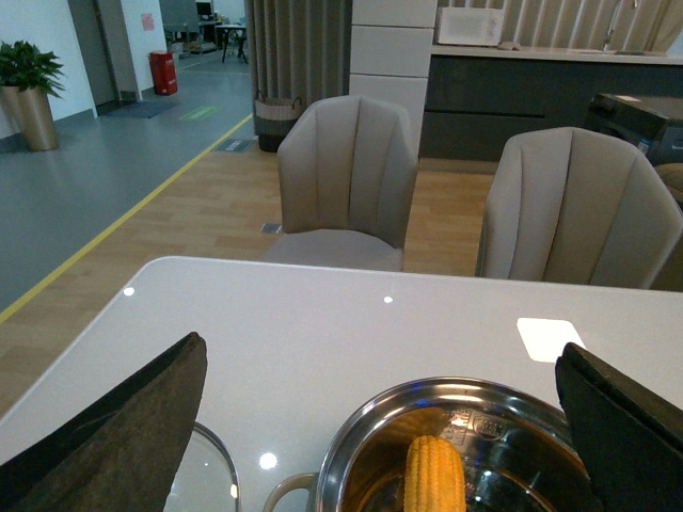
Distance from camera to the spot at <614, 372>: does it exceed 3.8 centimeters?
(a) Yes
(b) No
a
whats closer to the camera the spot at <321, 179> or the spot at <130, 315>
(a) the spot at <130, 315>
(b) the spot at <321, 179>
a
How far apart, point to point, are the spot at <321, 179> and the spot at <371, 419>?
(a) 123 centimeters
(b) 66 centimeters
a
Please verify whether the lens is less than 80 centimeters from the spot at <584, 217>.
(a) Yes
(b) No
b
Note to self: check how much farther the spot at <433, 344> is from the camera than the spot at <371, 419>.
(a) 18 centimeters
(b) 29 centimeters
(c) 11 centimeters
b
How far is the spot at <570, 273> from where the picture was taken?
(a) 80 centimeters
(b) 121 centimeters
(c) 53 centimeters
b
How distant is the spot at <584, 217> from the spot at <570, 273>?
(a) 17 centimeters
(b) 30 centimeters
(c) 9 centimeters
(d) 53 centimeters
a
